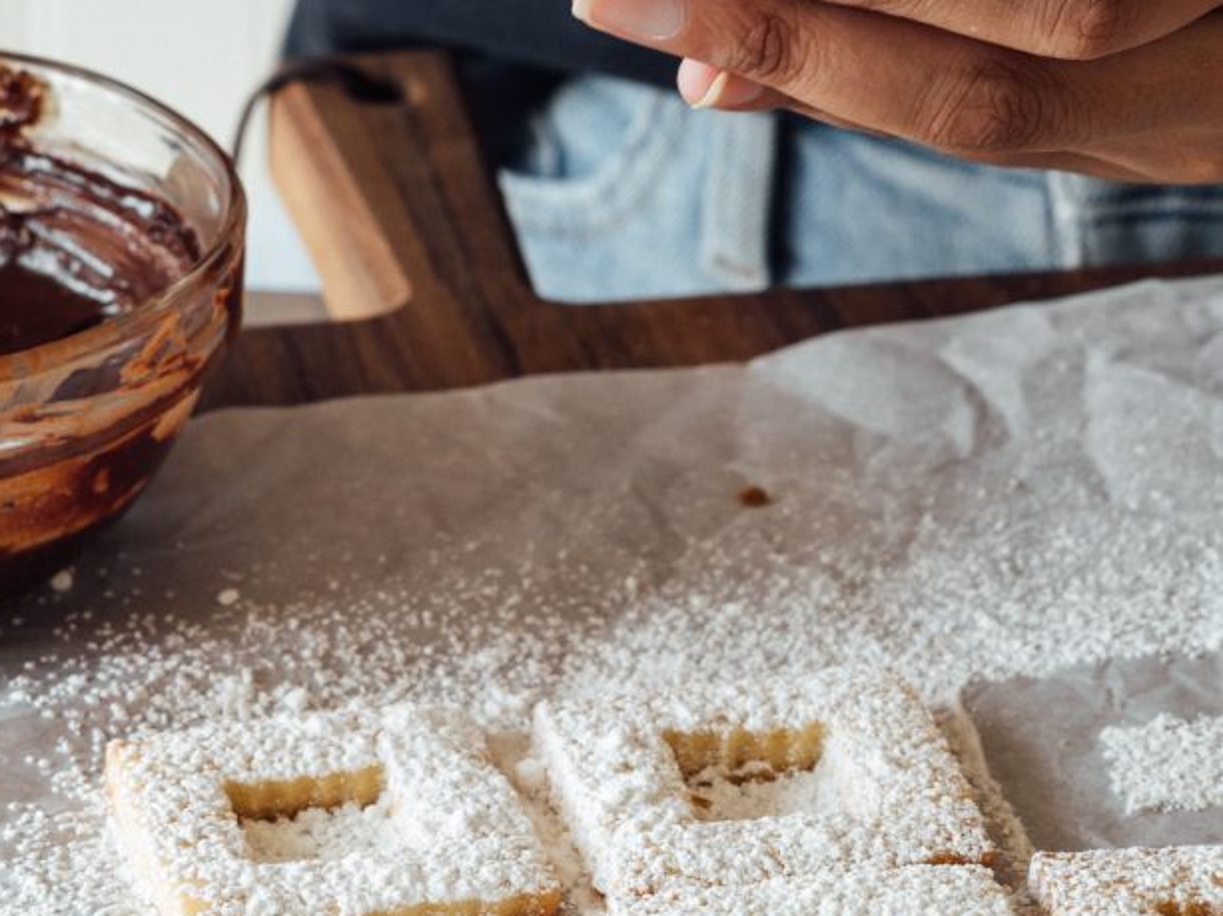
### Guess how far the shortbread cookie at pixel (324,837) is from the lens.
474 millimetres from the camera.

